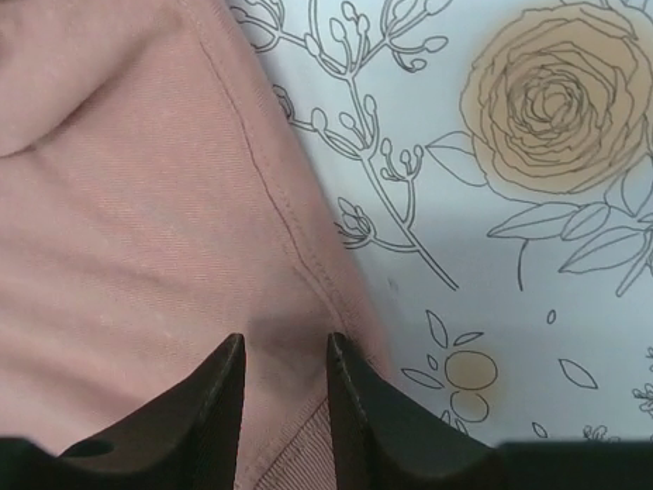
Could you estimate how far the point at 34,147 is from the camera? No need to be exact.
Approx. 18 cm
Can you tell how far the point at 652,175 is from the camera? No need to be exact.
Approx. 12 cm
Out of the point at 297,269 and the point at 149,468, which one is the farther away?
The point at 297,269
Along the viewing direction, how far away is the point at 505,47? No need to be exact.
Approx. 12 cm
